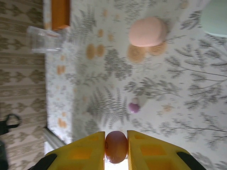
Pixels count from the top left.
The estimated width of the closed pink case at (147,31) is 0.058 m.
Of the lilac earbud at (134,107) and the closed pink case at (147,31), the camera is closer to the closed pink case.
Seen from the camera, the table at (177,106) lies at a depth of 0.202 m.
